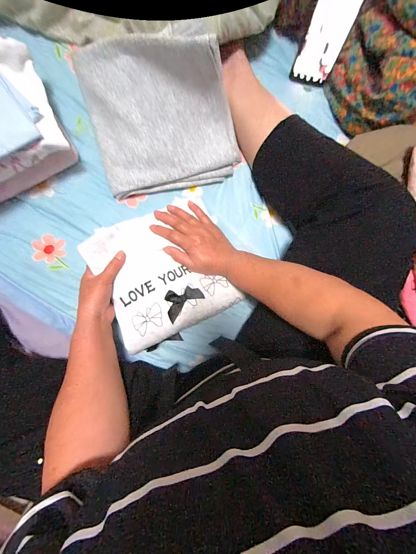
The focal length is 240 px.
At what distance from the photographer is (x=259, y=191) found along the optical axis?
47.1 cm

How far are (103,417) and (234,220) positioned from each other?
0.385m

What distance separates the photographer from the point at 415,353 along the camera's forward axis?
22.2cm

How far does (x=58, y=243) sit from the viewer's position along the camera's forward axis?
0.440m

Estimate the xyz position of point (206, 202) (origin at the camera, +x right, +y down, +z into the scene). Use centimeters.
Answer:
(-0.2, -14.5, 47.1)

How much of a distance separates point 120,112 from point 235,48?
0.233m

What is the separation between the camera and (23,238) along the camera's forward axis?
1.397ft

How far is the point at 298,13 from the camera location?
43.0 cm

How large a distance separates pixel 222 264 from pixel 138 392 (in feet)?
0.811

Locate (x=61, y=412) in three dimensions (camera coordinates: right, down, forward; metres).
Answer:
(-0.188, 0.174, 0.309)

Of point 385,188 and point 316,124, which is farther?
point 316,124

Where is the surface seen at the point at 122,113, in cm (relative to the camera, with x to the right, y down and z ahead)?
(-14.1, -27.0, 39.6)

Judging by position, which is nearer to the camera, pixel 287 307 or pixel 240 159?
pixel 287 307

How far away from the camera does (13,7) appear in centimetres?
38.7

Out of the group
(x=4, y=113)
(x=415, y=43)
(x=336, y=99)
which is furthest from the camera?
(x=336, y=99)

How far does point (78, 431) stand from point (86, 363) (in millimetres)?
81

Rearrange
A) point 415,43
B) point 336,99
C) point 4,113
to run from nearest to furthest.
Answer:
point 4,113 → point 415,43 → point 336,99

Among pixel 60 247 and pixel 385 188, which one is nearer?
pixel 385 188

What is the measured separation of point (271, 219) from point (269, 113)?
0.181 metres

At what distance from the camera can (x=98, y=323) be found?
0.371 meters

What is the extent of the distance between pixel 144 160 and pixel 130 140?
0.038 meters

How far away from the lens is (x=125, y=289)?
41.0cm

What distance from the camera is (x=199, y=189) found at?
0.474 meters
